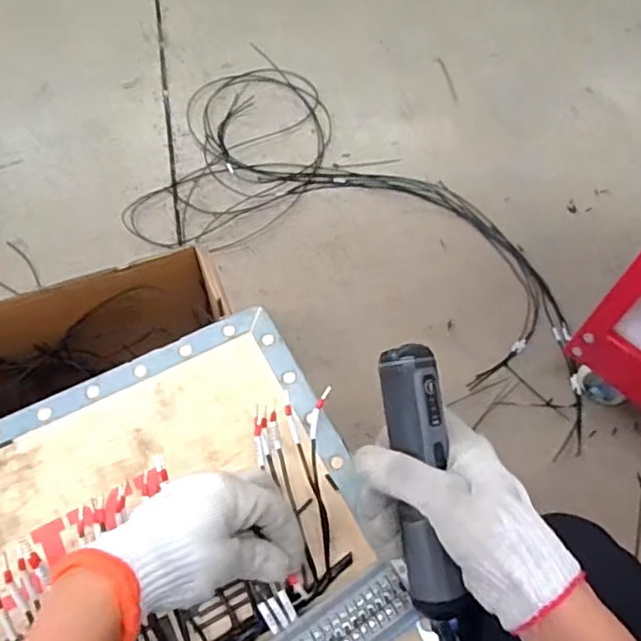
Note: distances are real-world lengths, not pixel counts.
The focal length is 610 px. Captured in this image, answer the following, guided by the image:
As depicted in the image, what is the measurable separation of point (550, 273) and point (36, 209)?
0.929 m

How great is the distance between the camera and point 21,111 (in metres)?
1.230

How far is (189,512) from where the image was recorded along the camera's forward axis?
34.6cm

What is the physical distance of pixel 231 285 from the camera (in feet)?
3.381

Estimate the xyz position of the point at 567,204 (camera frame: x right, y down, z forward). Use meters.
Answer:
(0.474, -0.222, 1.172)

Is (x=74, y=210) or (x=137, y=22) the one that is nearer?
(x=74, y=210)

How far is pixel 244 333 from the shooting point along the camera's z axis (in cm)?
52.5

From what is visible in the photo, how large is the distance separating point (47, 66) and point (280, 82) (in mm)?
506

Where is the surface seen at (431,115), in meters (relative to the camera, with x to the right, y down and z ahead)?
(0.234, -0.433, 1.290)

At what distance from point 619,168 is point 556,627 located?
1127mm

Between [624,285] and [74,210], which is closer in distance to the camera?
[624,285]

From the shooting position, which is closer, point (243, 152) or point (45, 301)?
point (45, 301)

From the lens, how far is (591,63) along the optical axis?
1.409 meters

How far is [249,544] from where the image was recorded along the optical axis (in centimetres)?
37.6

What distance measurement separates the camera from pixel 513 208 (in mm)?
1142

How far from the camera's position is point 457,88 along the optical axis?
4.374 ft

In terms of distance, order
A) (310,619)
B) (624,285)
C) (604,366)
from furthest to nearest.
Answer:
(604,366) → (624,285) → (310,619)

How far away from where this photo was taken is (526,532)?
0.316m

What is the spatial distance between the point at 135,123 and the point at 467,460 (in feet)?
3.574

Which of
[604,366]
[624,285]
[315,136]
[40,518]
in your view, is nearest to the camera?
[40,518]

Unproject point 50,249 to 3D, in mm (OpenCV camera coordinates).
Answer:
(-471, -124, 1065)

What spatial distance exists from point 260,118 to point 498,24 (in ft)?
2.117

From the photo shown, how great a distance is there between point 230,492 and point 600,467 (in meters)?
0.707
